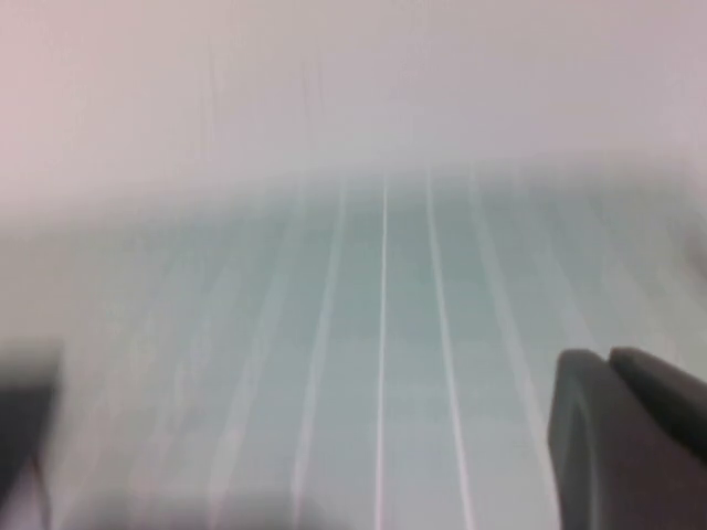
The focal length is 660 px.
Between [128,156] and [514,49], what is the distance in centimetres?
44.9

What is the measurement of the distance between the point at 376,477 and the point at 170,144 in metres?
0.526

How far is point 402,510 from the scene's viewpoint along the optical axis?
35.5 cm

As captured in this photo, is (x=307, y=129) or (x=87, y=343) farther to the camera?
(x=307, y=129)

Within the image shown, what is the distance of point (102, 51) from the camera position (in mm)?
723

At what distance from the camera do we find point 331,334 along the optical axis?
1.676ft

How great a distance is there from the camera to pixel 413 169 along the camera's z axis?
2.573 ft

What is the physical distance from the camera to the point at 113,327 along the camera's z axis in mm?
546

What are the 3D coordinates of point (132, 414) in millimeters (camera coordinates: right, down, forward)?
(-141, 94, 444)

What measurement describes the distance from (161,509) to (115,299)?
0.860 ft

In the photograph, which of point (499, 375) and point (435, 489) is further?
point (499, 375)

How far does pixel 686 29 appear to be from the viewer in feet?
2.254

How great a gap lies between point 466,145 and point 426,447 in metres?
0.457

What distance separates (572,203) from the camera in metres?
0.700

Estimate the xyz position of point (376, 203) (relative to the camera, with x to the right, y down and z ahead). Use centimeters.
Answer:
(3.6, -7.7, 73.8)

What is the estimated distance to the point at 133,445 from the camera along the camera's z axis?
0.417 meters

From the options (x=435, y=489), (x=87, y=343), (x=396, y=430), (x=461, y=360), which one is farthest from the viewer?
(x=87, y=343)

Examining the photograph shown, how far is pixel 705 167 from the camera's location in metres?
0.754

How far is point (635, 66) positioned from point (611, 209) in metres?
0.159

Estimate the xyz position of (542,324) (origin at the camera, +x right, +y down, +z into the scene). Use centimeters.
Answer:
(14.9, 3.9, 50.1)

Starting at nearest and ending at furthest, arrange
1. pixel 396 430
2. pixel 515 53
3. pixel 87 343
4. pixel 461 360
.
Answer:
pixel 396 430
pixel 461 360
pixel 87 343
pixel 515 53

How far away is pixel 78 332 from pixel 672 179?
0.629m
